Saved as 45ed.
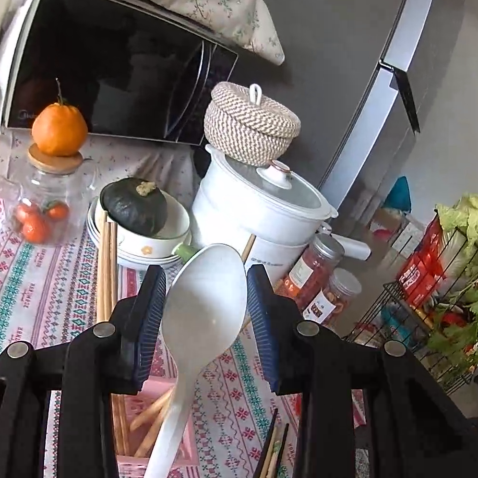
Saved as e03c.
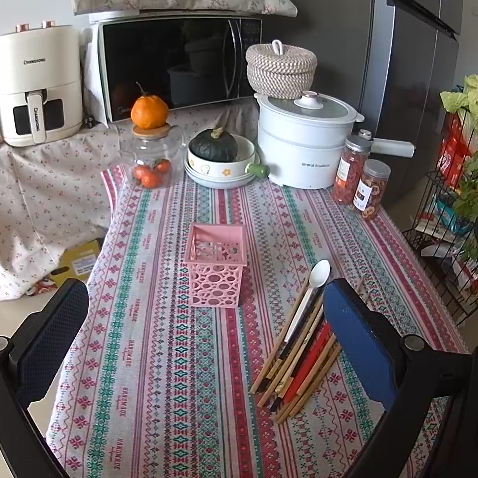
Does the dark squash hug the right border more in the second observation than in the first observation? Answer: Yes
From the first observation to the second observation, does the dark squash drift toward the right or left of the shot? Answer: Right
